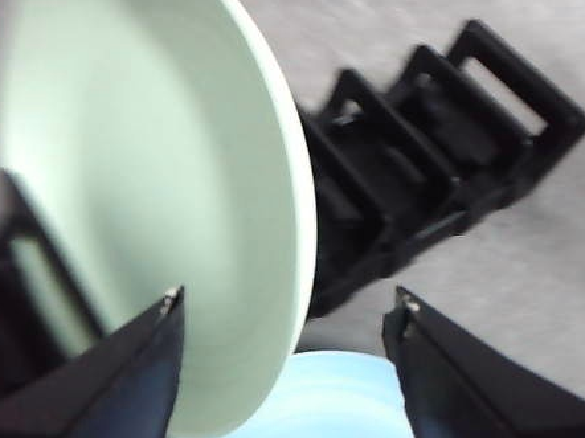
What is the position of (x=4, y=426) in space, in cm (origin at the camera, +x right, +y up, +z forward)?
(-3.5, -2.5, 7.5)

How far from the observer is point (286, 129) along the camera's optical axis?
177 mm

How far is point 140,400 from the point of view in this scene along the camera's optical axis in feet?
0.34

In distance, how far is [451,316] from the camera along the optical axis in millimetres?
383

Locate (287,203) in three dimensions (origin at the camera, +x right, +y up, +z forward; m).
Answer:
(-0.001, 0.005, 0.183)

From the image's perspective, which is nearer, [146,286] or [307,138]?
[146,286]

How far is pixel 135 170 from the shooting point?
0.883 ft

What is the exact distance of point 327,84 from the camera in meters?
0.48

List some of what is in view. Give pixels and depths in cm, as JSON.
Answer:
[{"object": "green plate", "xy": [134, 135], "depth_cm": 26.5}]

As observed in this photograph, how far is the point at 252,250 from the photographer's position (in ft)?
0.71

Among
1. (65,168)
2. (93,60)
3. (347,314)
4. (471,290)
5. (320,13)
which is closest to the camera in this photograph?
(93,60)

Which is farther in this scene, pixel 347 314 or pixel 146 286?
pixel 347 314

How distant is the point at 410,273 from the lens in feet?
1.29

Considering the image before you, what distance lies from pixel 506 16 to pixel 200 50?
50.1cm

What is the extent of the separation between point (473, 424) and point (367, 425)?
24.7 centimetres

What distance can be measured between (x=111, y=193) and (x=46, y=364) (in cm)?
8.4

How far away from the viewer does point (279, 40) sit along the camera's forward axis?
0.50 meters

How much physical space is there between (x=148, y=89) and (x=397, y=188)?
19.8 cm
